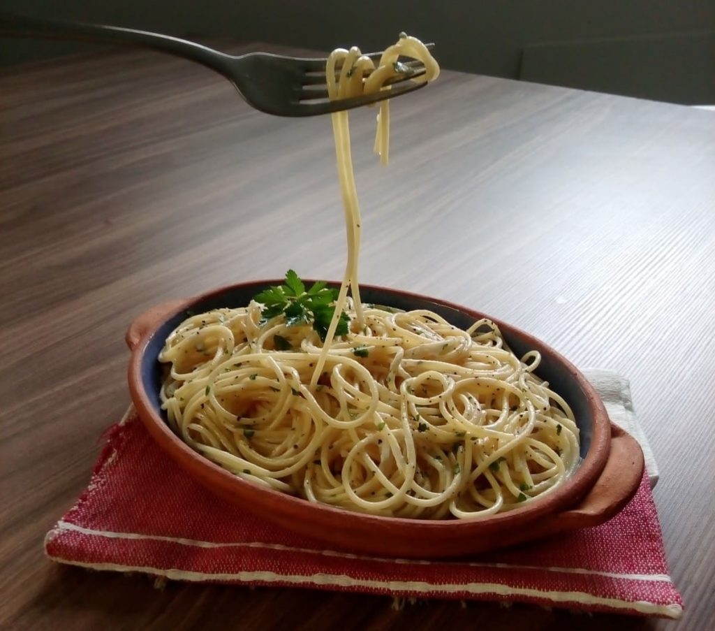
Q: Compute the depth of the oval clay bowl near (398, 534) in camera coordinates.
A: It's roughly 51.6 cm from the lens.
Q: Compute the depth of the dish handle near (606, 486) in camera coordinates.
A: It's roughly 55.2 cm from the lens.
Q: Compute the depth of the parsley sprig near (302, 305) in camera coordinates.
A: It's roughly 64.1 cm from the lens.
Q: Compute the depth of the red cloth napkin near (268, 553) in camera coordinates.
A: It's roughly 54.8 cm from the lens.
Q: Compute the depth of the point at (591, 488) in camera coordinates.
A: It's roughly 54.7 cm from the lens.
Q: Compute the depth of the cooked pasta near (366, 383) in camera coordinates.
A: It's roughly 61.7 cm from the lens.
